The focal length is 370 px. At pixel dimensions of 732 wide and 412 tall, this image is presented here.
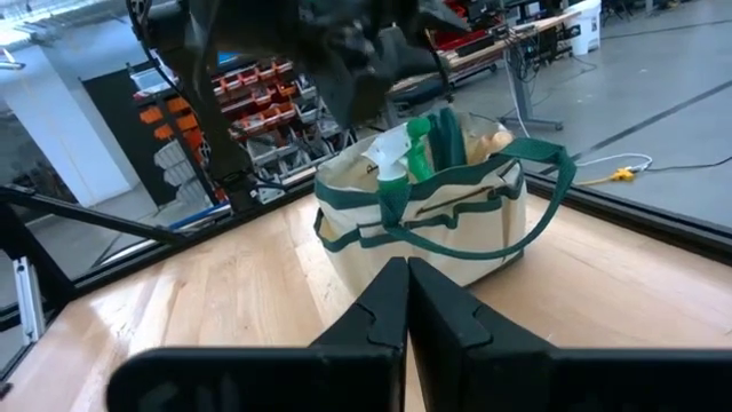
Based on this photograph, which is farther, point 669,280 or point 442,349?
point 669,280

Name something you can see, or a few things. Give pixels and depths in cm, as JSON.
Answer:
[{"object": "white nozzle", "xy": [403, 150], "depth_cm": 31.2}]

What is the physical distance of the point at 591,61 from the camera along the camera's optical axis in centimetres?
423.8

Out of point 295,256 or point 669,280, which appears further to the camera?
point 295,256

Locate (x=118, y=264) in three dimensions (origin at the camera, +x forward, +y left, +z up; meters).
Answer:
(0.719, 0.489, -0.109)

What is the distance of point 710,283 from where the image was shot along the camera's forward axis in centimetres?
27.5

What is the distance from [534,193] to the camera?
46.6cm

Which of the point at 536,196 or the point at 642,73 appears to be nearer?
the point at 536,196

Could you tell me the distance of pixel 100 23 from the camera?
13.979 ft

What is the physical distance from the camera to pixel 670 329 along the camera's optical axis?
254 millimetres

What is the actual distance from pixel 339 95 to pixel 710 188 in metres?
2.13

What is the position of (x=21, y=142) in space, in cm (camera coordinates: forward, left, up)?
(449.0, 425.3, 81.9)

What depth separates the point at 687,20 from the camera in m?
4.32

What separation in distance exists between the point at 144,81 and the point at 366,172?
2.78m

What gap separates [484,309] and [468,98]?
4705mm

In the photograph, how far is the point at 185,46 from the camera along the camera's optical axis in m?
0.49

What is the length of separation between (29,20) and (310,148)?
4.20 metres

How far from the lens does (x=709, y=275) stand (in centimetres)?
28.1
